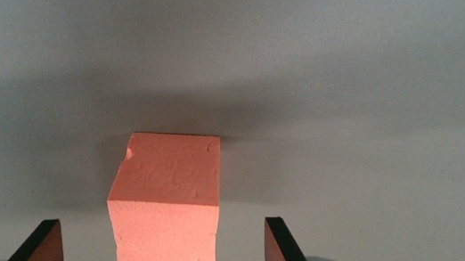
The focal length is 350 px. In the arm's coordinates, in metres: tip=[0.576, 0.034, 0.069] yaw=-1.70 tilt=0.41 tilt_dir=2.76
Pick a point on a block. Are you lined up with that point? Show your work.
Block: pixel (165, 202)
Where the gripper would land: (182, 127)
Gap right in the image: about -0.004 m
Gap up in the image: about -0.010 m
Image right, in the arm's axes = (cos(yaw), sin(yaw)) = (cos(-1.70), sin(-1.70)) = (-0.129, -0.992)
Image up, in the arm's axes = (-sin(yaw), cos(yaw)) = (0.992, -0.129)
Move = gap right * image right + gap up * image up = -0.004 * (-0.129, -0.992) + (-0.010) * (0.992, -0.129) = (-0.009, 0.005) m
Target = tip + move = (0.576, 0.034) + (-0.009, 0.005) = (0.567, 0.039) m
Distance to move = sqrt((-0.009)^2 + 0.005^2) = 0.010 m
Lined up (within 0.02 m)? 0.010 < 0.02, so yes
